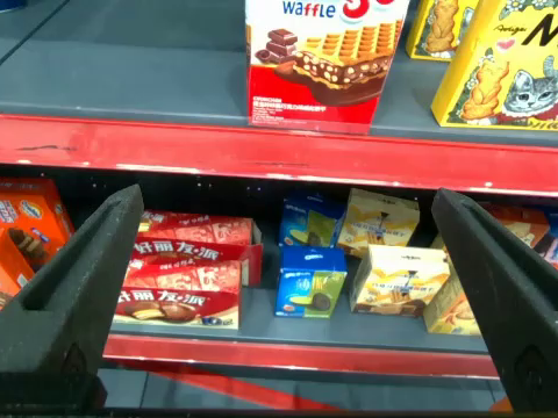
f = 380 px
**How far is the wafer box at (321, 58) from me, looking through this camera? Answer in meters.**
0.259 m

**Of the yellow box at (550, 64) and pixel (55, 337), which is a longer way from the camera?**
the yellow box at (550, 64)

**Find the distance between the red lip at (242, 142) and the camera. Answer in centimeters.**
29.8 cm

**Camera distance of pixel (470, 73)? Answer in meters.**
0.290 m

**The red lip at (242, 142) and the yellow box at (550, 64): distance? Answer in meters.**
0.233 m

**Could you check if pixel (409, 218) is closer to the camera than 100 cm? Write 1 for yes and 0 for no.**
1

